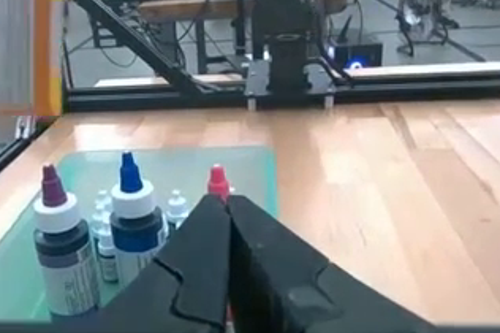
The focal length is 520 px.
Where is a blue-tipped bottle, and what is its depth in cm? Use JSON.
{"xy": [138, 218], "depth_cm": 31.7}
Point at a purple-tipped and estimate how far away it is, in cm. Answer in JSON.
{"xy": [54, 194], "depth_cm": 30.9}
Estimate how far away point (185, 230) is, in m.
0.09
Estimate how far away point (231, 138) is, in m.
0.65
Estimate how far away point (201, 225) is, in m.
0.09
